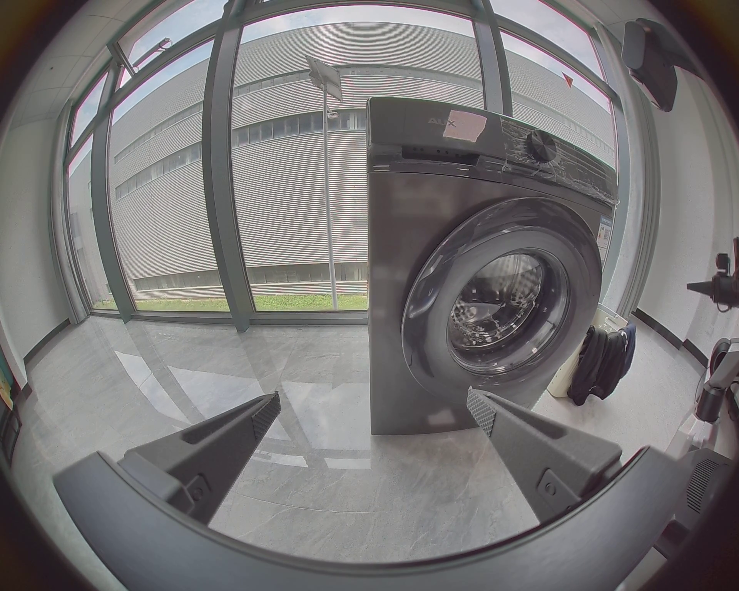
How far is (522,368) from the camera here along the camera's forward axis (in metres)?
0.43

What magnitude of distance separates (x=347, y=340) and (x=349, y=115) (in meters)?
1.16

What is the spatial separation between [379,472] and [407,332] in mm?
468

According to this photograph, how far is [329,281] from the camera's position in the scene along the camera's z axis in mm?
1163

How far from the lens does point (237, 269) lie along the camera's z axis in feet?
3.43

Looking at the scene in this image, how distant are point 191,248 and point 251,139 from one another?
30.33 inches

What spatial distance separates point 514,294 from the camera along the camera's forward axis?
409 millimetres

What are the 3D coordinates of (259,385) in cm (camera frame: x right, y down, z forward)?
(-47.3, 38.9, 75.5)

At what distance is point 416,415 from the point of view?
50.8 centimetres

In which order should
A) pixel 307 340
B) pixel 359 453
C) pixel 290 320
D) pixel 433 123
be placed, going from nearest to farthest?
pixel 433 123 → pixel 359 453 → pixel 307 340 → pixel 290 320

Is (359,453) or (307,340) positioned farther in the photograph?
(307,340)

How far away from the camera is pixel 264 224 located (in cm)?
101.0

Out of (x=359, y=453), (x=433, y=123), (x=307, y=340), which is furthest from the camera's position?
(x=307, y=340)

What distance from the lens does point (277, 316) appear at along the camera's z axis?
120.0cm

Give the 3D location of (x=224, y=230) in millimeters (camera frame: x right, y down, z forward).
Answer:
(-776, -350, 906)

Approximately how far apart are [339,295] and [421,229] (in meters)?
0.94

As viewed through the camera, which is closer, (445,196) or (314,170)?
(445,196)

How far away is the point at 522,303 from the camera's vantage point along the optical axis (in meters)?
0.42

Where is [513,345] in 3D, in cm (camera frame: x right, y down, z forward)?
(38.3, 13.3, 45.1)

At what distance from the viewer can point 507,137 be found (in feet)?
0.74

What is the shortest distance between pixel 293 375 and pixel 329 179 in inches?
37.66

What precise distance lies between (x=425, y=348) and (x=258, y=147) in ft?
3.99

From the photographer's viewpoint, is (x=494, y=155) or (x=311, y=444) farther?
(x=311, y=444)
